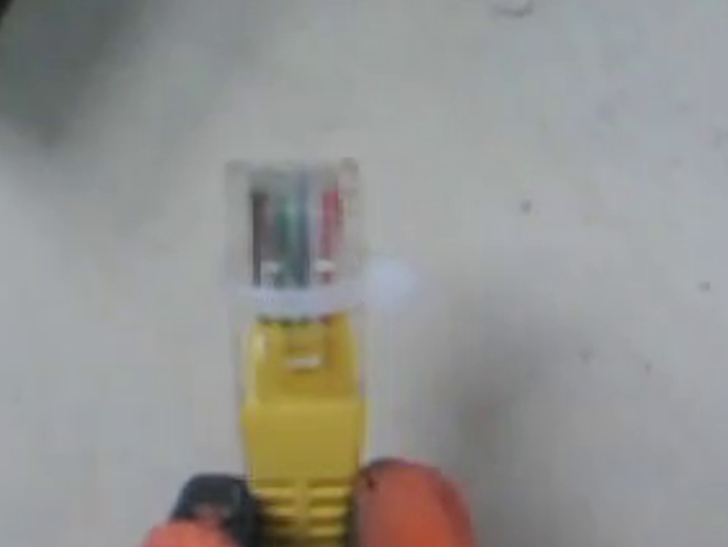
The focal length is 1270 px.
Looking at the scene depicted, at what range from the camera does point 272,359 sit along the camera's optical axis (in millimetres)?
108

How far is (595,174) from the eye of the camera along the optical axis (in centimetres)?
14.6

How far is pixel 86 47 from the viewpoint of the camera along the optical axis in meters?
0.145

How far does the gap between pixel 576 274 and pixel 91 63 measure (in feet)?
0.201

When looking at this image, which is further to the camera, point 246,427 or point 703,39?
point 703,39

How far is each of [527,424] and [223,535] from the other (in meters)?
0.059

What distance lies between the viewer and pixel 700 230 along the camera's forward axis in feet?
0.482

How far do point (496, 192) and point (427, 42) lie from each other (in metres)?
0.019

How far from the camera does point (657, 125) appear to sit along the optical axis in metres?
0.146

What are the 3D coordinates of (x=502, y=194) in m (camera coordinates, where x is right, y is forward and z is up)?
(0.016, 0.147, 0.009)

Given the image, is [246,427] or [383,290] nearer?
[246,427]

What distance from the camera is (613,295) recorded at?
14.8cm

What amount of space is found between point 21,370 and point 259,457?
5.2 cm

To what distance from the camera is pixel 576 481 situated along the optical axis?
151 millimetres

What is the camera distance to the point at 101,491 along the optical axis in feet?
0.501

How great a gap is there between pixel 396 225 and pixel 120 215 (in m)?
0.032

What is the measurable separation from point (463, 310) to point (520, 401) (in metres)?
0.013

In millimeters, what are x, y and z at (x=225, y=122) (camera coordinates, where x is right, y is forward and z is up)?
(-16, 146, 18)

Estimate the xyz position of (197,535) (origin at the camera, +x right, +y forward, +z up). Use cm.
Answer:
(-1.3, 9.9, -2.0)

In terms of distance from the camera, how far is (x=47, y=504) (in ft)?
0.502
